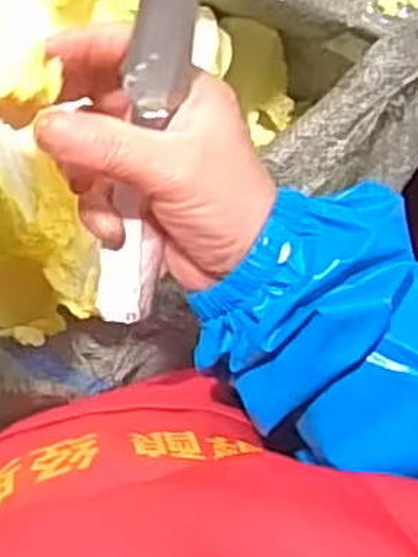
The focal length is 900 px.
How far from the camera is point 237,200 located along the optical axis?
351 mm

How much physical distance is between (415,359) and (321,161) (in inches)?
9.68

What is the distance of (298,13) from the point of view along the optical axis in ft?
1.805

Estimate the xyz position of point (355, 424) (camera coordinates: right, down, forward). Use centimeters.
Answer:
(5.7, 5.7, 35.7)

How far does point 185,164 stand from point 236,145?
0.029m

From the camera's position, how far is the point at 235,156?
1.175ft

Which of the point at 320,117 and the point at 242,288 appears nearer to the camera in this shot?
the point at 242,288

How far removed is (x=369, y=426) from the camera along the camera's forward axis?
355 mm

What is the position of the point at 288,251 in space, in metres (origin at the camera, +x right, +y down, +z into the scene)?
(0.031, -0.011, 0.351)

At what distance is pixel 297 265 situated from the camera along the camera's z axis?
13.77 inches

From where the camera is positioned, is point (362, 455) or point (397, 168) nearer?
point (362, 455)

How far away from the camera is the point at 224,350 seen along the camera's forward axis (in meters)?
0.380

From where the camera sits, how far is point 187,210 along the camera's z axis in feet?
1.141

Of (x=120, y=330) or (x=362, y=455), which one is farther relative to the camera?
(x=120, y=330)

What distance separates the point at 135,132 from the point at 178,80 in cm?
3.5

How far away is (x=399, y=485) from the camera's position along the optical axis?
0.293 meters

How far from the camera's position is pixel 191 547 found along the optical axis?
23.5 centimetres

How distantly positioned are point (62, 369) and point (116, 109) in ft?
0.736

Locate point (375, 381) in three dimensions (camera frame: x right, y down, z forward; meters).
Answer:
(0.063, 0.039, 0.350)

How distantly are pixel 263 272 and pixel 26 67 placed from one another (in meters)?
0.120
